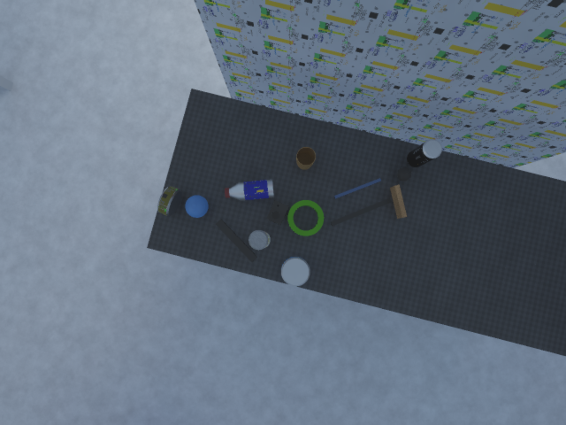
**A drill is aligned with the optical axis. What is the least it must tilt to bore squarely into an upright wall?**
about 86 deg

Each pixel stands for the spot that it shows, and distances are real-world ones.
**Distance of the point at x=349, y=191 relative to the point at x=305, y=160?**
about 16.5 centimetres

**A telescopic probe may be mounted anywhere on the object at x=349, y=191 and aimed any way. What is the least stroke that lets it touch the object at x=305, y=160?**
about 11.3 centimetres

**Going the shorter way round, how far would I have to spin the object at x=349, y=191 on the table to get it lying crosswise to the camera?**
about 21 deg

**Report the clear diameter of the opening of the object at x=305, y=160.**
about 5.2 centimetres

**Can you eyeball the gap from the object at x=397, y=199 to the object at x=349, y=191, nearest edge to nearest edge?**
about 3.4 centimetres

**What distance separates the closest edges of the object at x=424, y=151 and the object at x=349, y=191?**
about 9.9 centimetres

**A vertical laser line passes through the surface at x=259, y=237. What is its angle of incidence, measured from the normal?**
about 1 deg

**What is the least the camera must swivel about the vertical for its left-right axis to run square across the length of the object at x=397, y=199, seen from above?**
about 9 deg

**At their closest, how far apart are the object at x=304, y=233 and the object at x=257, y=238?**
about 6.8 centimetres

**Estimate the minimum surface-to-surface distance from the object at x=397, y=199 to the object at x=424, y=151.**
about 8.1 centimetres

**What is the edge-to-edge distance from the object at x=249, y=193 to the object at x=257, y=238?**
about 9.5 centimetres

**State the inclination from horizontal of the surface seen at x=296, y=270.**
about 0 deg

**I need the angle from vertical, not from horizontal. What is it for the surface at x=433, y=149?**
about 90 deg

